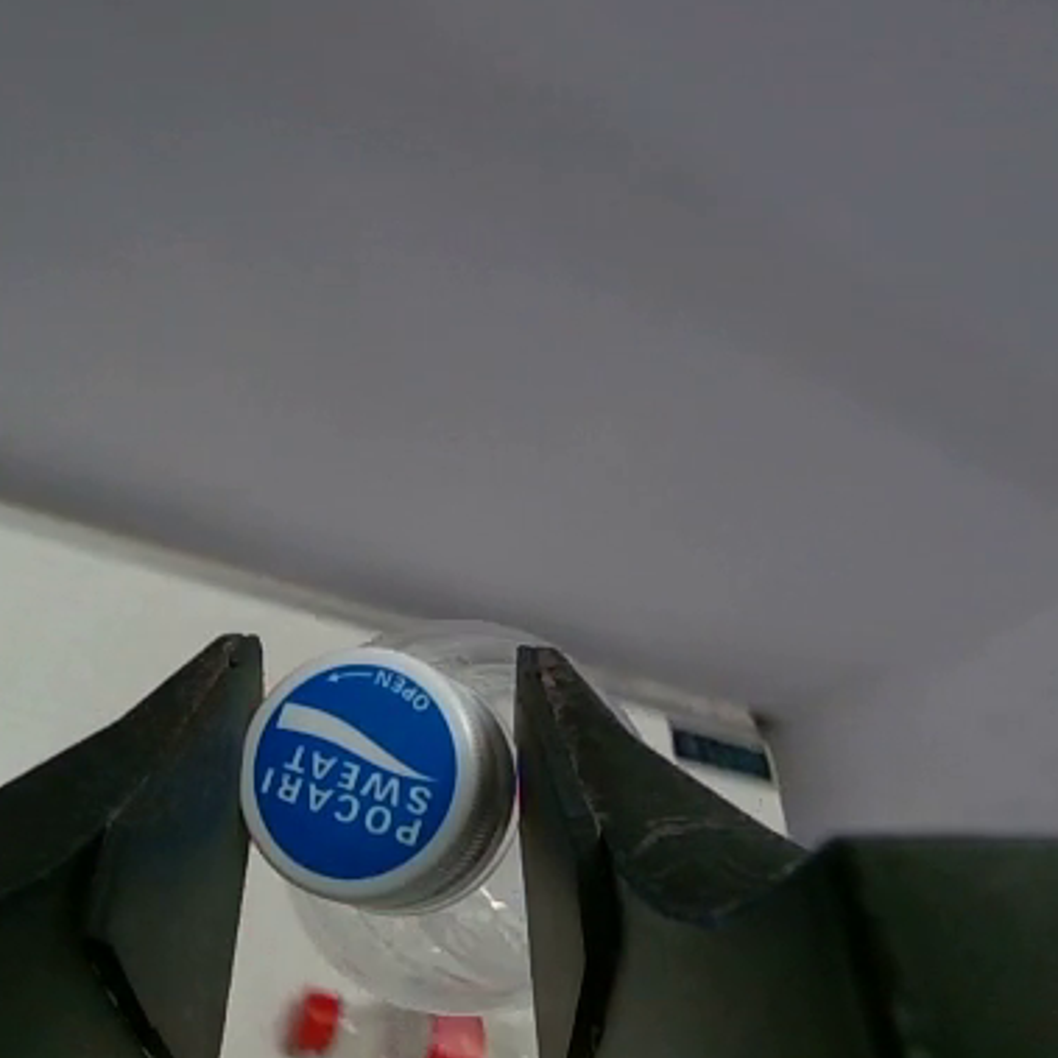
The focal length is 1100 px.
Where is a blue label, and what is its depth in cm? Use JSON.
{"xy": [353, 766], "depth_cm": 11.9}
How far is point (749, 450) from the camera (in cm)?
63.0
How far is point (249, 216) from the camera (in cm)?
48.5
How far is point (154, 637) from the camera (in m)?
0.644
